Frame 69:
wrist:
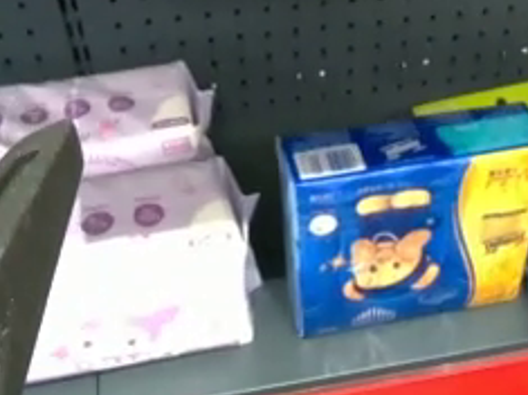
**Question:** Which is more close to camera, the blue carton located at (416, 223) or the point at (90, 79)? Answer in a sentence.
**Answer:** Of the two, the blue carton located at (416, 223) and the point at (90, 79), the one nearest the camera is the blue carton located at (416, 223).

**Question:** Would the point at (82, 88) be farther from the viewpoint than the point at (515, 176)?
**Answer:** yes

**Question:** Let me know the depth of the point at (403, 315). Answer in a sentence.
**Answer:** Relative to the camera, the point at (403, 315) sits at a depth of 19.9 in.

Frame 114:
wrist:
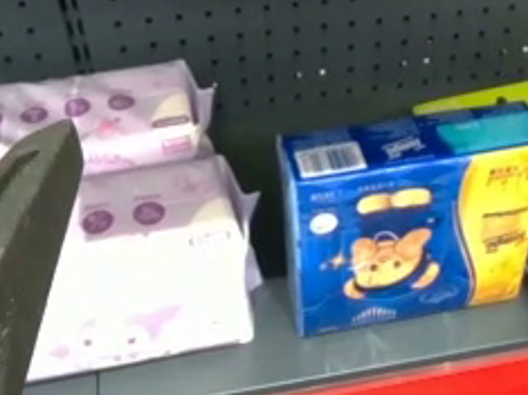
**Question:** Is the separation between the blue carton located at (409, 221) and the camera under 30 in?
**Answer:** yes

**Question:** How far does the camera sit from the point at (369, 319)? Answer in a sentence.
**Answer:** The estimated depth of the point at (369, 319) from the camera is 19.9 in.

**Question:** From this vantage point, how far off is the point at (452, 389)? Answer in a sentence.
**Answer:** Seen from the camera, the point at (452, 389) lies at a depth of 19.3 in.

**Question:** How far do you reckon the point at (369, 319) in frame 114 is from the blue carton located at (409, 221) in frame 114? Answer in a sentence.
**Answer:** From the point at (369, 319) in frame 114 to the blue carton located at (409, 221) in frame 114 it is 3.7 in.

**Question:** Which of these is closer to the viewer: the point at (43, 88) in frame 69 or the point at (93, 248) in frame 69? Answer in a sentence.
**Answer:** Of the point at (43, 88) in frame 69 and the point at (93, 248) in frame 69, nearest the camera position is the point at (93, 248) in frame 69.

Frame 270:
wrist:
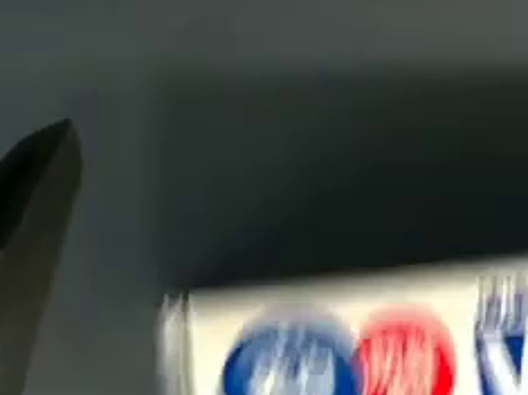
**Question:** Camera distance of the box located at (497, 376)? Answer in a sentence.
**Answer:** The box located at (497, 376) has a depth from the camera of 5.6 in.

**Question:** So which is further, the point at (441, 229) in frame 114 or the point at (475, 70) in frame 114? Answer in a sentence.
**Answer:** For the point at (441, 229) in frame 114 versus the point at (475, 70) in frame 114, the deeper object is the point at (475, 70) in frame 114.

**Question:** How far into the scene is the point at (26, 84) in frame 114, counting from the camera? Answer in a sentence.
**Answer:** The estimated depth of the point at (26, 84) in frame 114 from the camera is 22.7 in.

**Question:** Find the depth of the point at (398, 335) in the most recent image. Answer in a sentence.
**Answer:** The point at (398, 335) in the most recent image appears at a camera distance of 5.5 in.

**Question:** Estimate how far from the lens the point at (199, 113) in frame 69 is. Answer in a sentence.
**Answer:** In camera coordinates, the point at (199, 113) in frame 69 has a depth of 22.0 in.

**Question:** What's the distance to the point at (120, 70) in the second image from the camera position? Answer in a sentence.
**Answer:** The point at (120, 70) in the second image sits 22.9 in from the camera.

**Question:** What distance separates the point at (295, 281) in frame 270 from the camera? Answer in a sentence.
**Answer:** The point at (295, 281) in frame 270 sits 7.4 in from the camera.

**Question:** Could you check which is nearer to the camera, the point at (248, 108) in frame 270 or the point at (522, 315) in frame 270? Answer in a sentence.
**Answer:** Between the point at (248, 108) in frame 270 and the point at (522, 315) in frame 270, the lens is nearest to the point at (522, 315) in frame 270.

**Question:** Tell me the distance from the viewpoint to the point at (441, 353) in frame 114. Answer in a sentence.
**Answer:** The z-distance from the camera to the point at (441, 353) in frame 114 is 19.4 in.

